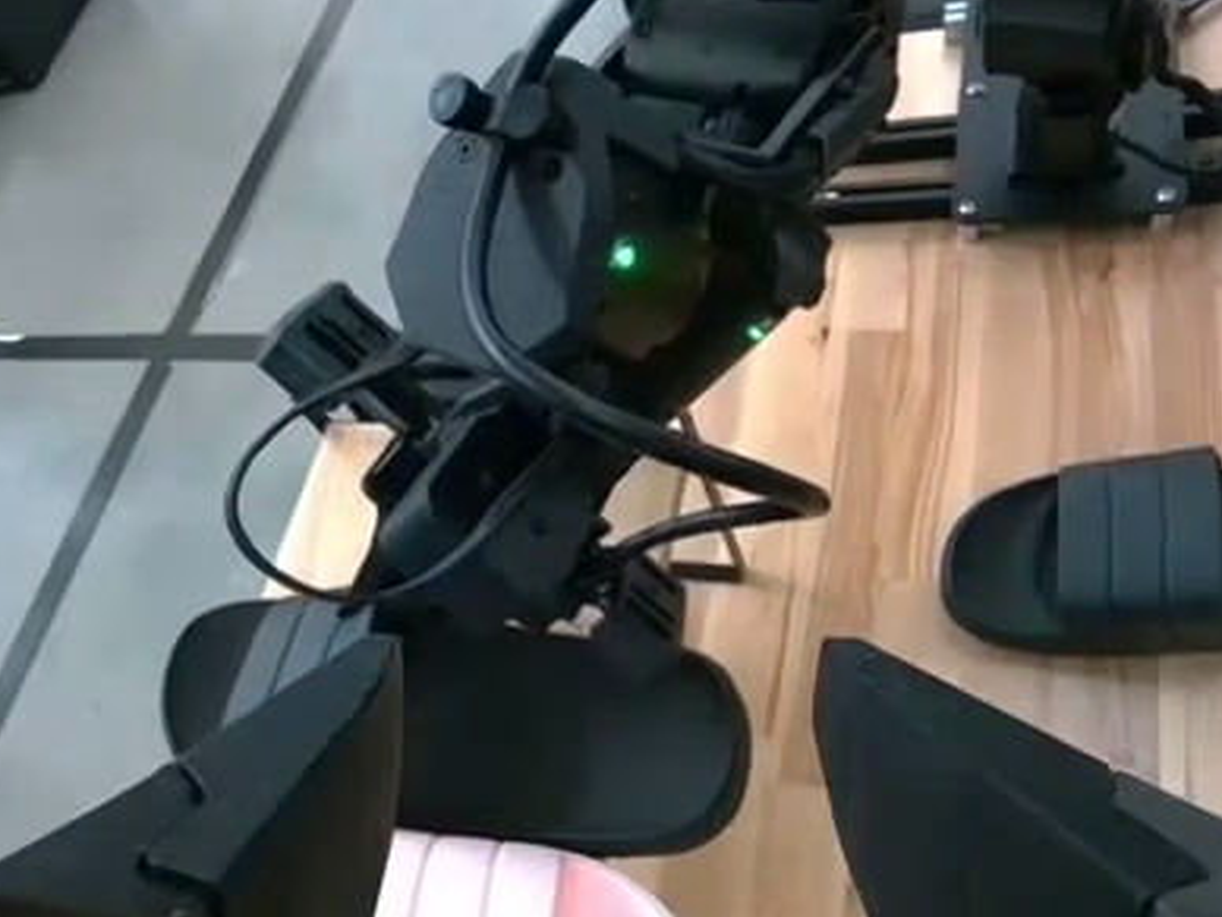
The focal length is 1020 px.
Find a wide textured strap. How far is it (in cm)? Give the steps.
Pixel: (1141, 568)
Edge pixels: (1140, 458), (1140, 616)
Apparent span = 616 − 458 = 158 px
True span ≈ 7.8 cm
Depth = focal length × true span ÷ apparent span = 1020 × 7.8 ÷ 158 = 50.4 cm
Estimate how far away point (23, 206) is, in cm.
279.8
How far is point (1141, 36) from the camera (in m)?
0.536
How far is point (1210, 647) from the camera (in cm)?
47.7
